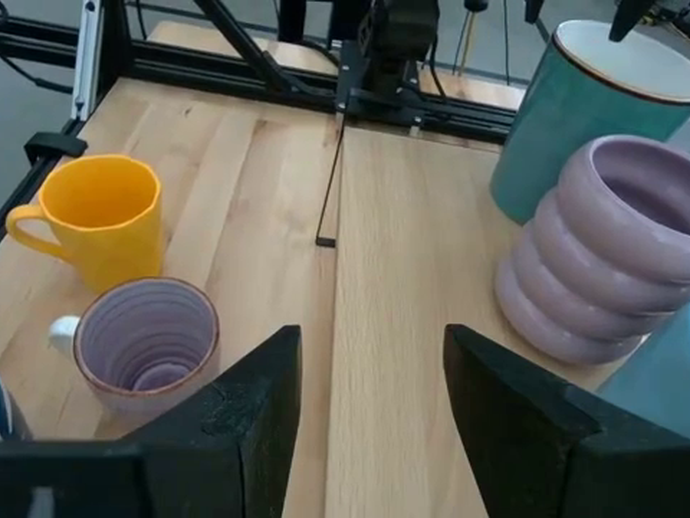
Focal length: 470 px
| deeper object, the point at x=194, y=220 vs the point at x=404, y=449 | The point at x=194, y=220 |
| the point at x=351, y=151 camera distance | 367 millimetres |
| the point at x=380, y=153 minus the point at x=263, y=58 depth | -236 millimetres |
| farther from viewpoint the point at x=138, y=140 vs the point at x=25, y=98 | The point at x=25, y=98 |
